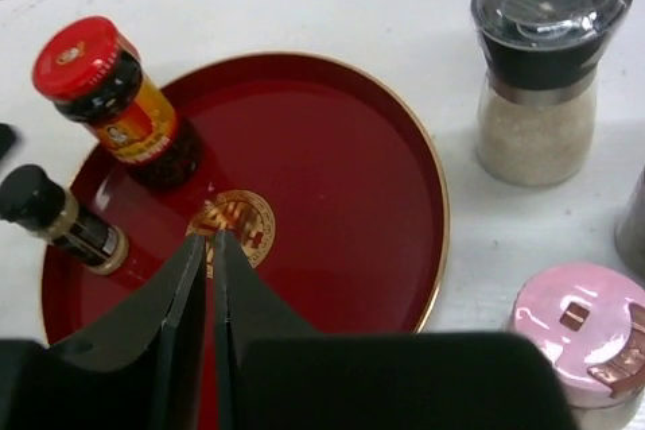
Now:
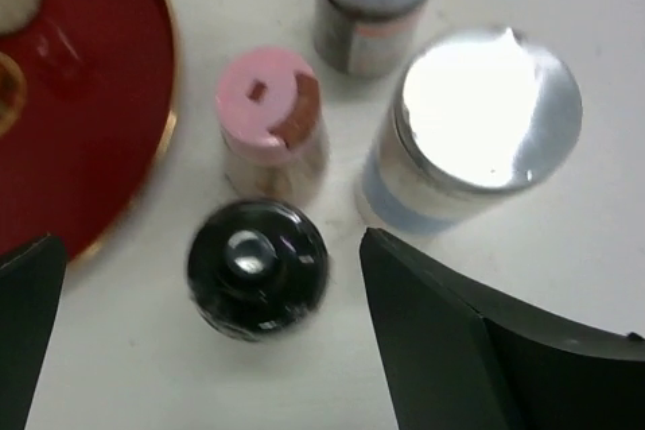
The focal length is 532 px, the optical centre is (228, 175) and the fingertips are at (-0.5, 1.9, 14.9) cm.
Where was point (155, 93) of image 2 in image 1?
[415, 258]
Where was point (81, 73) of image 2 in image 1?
[330, 227]
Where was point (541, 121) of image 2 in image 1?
out of view
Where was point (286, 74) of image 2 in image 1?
[616, 305]
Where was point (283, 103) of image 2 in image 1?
[612, 339]
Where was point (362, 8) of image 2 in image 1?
out of view
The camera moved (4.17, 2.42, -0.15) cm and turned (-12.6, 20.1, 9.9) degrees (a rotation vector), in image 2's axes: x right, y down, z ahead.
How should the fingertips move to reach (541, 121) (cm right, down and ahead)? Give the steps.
Match in image 1: out of view, so can't triangulate
Estimated depth: about 16.7 cm
Right of the camera: about 10.0 cm
Down from the camera: about -1.7 cm
Offset = (right, down, depth) - fingertips = (10.0, -1.7, 16.7) - (-0.5, 1.9, 14.9) = (10.5, -3.6, 1.8) cm
Would the fingertips close on that exact spot? no
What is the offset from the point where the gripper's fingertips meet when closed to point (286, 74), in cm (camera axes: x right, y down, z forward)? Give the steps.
Match in image 1: (616, 305)
Lens distortion: small
With the camera's turn undone = (616, 305) rotated by (12.6, -20.1, -9.9) degrees = (381, 132)
Parallax in x = 381 - 286 = 95 px
Pixels from centre = 381 - 228 = 153 px
Depth = (focal length * move right - pixels from centre * move ahead) / parallax = (532 * 4.17 - 153 * (-0.15)) / 95 = (2218.44 - (-22.95)) / 95 = 2241.39 / 95 = 23.6 cm
Right of the camera = (x - centre x) * depth / focal length = (286 - 228) * 23.6 / 532 = 2.6 cm
Down from the camera = (y - centre y) * depth / focal length = (74 - 175) * 23.6 / 532 = -4.5 cm
Offset = (right, down, depth) - fingertips = (2.6, -4.5, 23.6) - (-0.5, 1.9, 14.9) = (3.1, -6.4, 8.7) cm
Would the fingertips close on that exact spot? no
